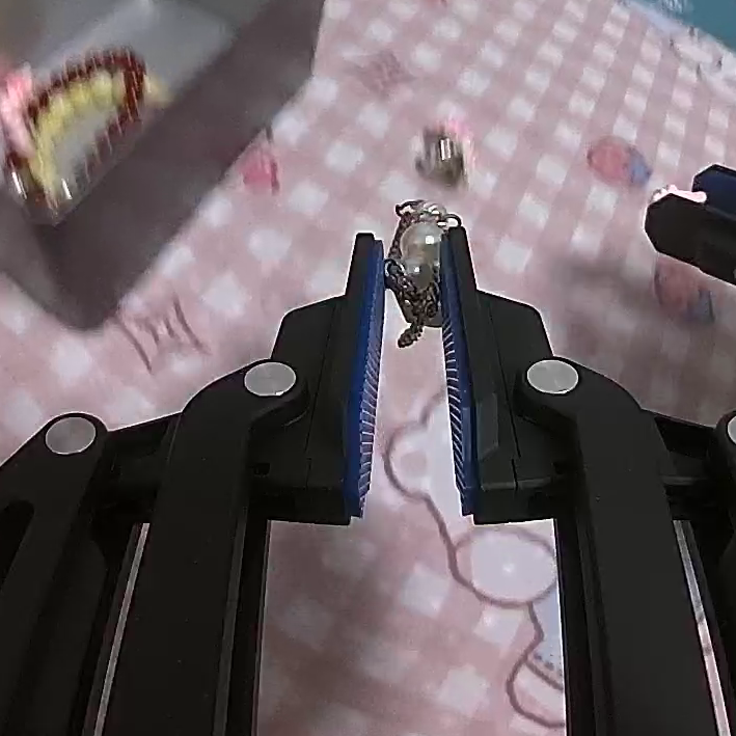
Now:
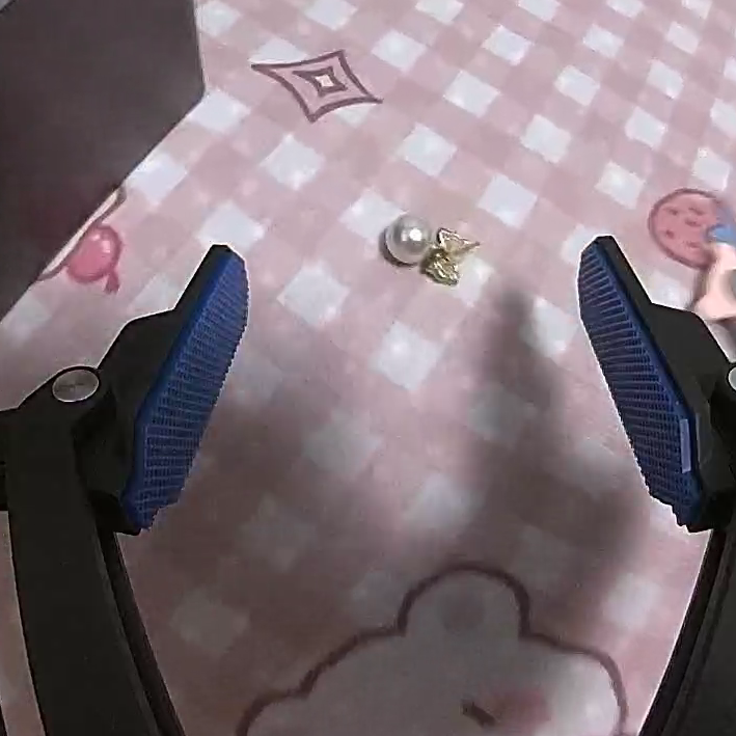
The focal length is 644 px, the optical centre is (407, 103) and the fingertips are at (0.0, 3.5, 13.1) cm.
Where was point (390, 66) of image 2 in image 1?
[423, 65]
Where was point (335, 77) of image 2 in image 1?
[391, 68]
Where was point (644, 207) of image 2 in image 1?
[582, 150]
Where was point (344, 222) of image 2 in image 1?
[409, 151]
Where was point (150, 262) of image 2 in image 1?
[297, 173]
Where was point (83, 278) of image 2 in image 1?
[255, 187]
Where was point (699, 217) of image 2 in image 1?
[618, 156]
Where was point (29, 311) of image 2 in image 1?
[217, 202]
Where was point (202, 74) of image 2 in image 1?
[313, 68]
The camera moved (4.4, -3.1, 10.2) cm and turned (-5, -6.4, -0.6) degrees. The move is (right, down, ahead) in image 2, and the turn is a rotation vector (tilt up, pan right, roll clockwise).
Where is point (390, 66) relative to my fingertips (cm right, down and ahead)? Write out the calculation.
Same point in image 1: (423, 65)
Lens distortion: small
Without the rotation = (423, 65) rotated by (5, 6.4, 0.6) degrees = (497, 8)
Shift in x = 497 - 390 = 107 px
Pixels from centre = 497 - 407 = 90 px
Depth = (focal length * move right - pixels from centre * move ahead) / shift = (644 * 4.4 - 90 * 10.2) / 107 = (2833.6 - 918) / 107 = 1915.6 / 107 = 17.9 cm
Right of the camera = (x - centre x) * depth / focal length = (390 - 407) * 17.9 / 644 = -0.5 cm
Down from the camera = (y - centre y) * depth / focal length = (66 - 103) * 17.9 / 644 = -1.0 cm
From the fingertips = (right, down, depth) - fingertips = (-0.5, -1.0, 17.9) - (0.0, 3.5, 13.1) = (-0.5, -4.5, 4.8) cm
Would closing now pinch that exact spot? no
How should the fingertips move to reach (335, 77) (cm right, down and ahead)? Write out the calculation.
Same point in image 1: (391, 68)
Lens distortion: small
Without the rotation = (391, 68) rotated by (5, 6.4, 0.6) degrees = (464, 11)
Shift in x = 464 - 335 = 129 px
Pixels from centre = 464 - 407 = 57 px
Depth = (focal length * move right - pixels from centre * move ahead) / shift = (644 * 4.4 - 57 * 10.2) / 129 = (2833.6 - 581.4) / 129 = 2252.2 / 129 = 17.5 cm
Right of the camera = (x - centre x) * depth / focal length = (335 - 407) * 17.5 / 644 = -2.0 cm
Down from the camera = (y - centre y) * depth / focal length = (77 - 103) * 17.5 / 644 = -0.7 cm
From the fingertips = (right, down, depth) - fingertips = (-2.0, -0.7, 17.5) - (0.0, 3.5, 13.1) = (-2.0, -4.2, 4.4) cm
Would closing now pinch that exact spot? no
